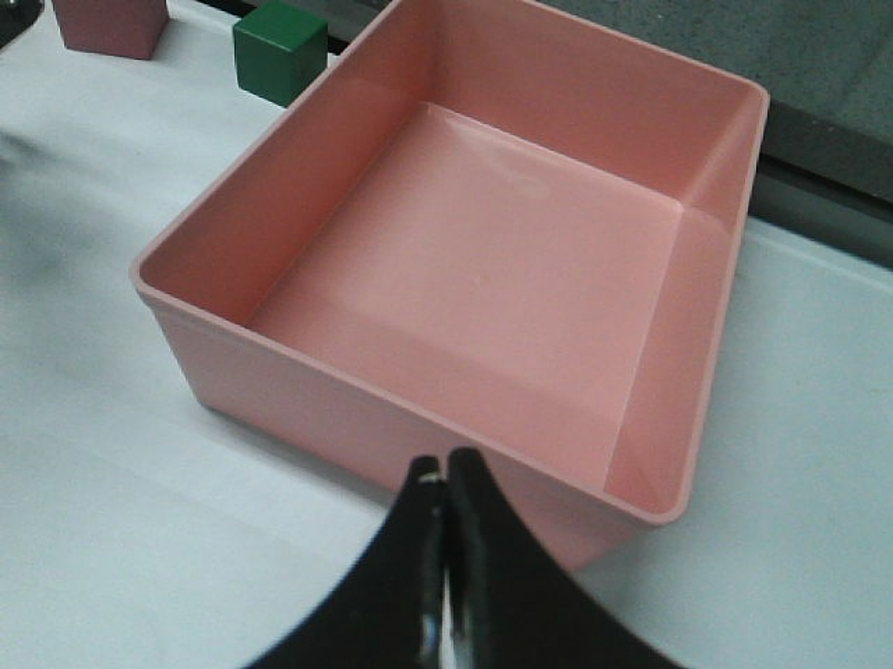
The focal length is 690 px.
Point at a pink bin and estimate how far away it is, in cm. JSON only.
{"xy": [472, 247], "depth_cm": 45.3}
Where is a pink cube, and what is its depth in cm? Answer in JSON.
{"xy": [126, 28], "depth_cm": 49.3}
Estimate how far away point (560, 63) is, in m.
0.472
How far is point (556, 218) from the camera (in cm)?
48.3
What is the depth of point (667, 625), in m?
0.331
